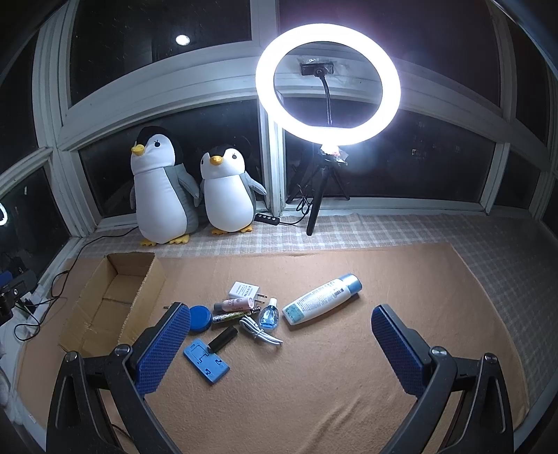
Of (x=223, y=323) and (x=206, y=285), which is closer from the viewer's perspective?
(x=223, y=323)

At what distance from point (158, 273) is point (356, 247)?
0.440 m

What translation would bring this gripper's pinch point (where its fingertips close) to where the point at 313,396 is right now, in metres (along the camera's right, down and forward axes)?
(0.045, 0.175, 0.108)

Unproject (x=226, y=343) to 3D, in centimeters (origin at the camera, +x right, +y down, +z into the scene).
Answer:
(-8.5, 16.0, 30.7)

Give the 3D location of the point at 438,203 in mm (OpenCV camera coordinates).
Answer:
(572, -140, 615)

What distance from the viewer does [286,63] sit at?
336 mm

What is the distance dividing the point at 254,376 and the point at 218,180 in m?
0.397

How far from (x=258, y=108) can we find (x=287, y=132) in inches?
3.61

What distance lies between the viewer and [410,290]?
0.368m

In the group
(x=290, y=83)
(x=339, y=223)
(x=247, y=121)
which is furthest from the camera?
(x=339, y=223)

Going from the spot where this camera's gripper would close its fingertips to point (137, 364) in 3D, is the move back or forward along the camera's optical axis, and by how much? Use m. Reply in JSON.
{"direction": "back", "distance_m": 0.072}

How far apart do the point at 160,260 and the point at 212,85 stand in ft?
1.390

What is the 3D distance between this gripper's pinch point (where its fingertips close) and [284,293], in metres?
0.263

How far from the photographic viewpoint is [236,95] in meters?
0.401

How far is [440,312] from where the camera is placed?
31.5 centimetres

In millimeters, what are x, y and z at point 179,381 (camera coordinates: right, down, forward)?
(-153, 210, 250)

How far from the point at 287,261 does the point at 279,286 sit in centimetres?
6.9

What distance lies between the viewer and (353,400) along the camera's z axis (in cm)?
22.6

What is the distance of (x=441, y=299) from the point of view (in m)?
0.338

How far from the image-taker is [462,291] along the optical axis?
1.119 ft

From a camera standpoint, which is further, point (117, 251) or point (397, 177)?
point (397, 177)

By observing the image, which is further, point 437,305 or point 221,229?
point 221,229

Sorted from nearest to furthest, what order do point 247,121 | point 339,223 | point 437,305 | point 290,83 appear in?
point 437,305 → point 290,83 → point 247,121 → point 339,223

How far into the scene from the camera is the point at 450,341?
26.4cm

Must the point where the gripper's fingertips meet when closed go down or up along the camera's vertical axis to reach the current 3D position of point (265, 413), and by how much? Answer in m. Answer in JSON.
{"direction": "down", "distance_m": 0.192}

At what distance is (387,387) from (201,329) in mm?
307

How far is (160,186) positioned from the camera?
0.437m
